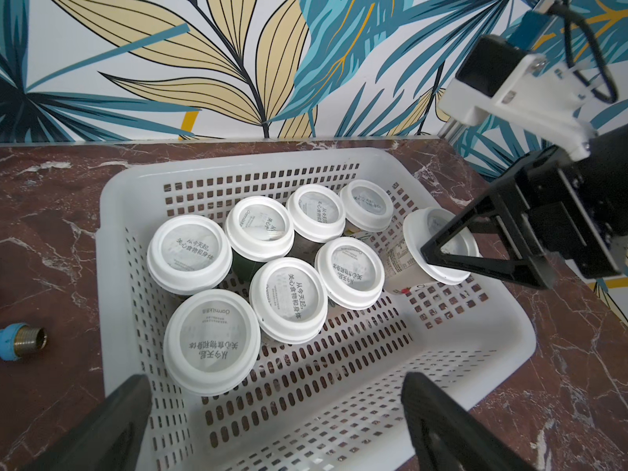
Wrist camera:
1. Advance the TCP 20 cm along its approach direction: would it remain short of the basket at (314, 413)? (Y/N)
N
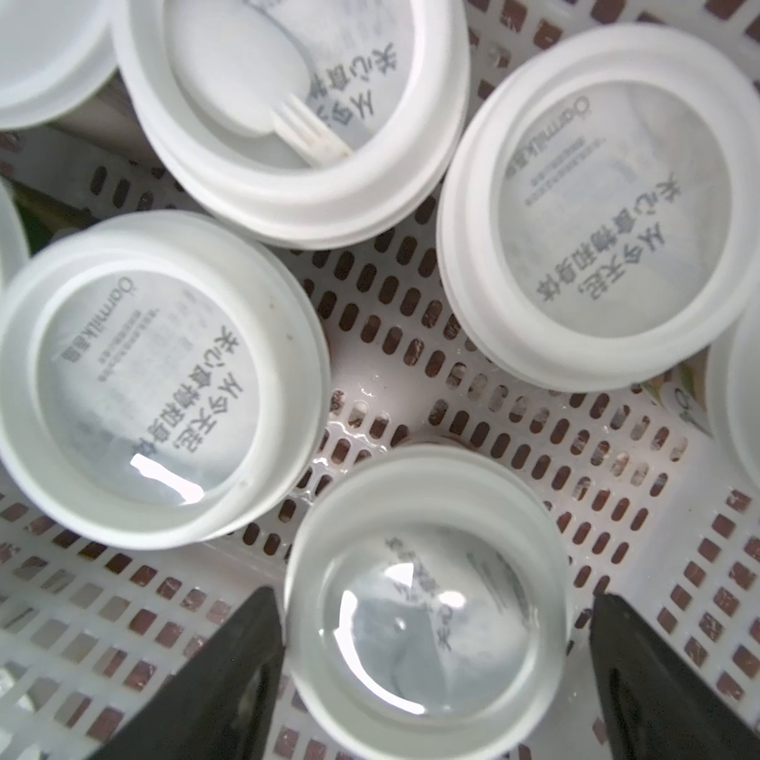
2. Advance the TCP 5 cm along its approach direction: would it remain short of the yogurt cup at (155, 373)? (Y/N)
N
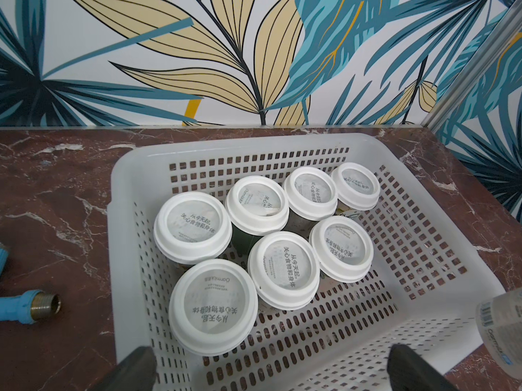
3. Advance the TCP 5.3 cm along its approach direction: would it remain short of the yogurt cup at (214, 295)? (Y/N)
Y
